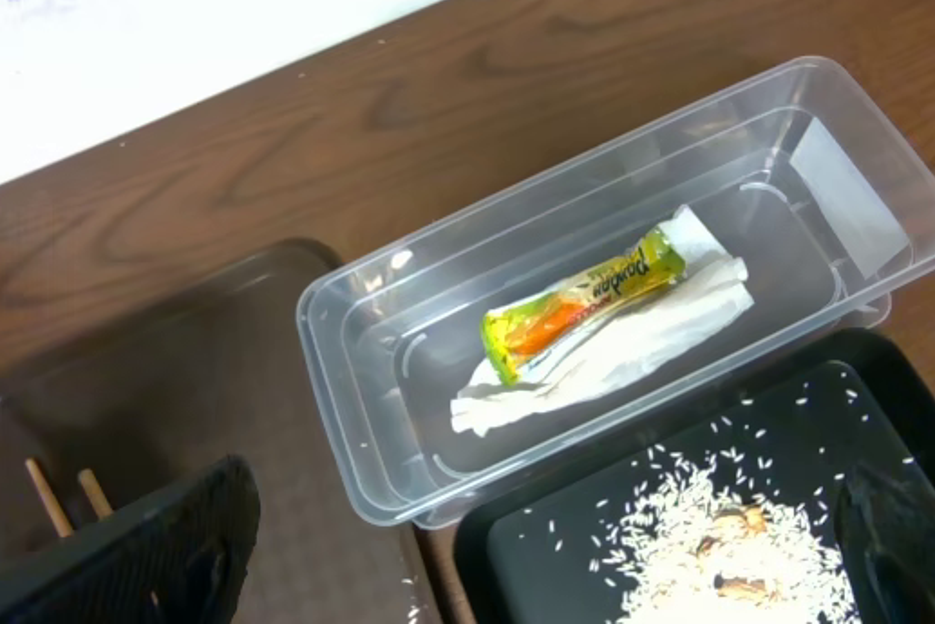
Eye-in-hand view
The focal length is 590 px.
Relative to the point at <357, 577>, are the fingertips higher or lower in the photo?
Higher
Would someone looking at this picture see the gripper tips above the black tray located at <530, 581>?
Yes
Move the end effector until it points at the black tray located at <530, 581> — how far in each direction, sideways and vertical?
Left: 0.6 centimetres; down: 22.1 centimetres
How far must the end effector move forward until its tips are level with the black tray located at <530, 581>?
Approx. 16.9 centimetres
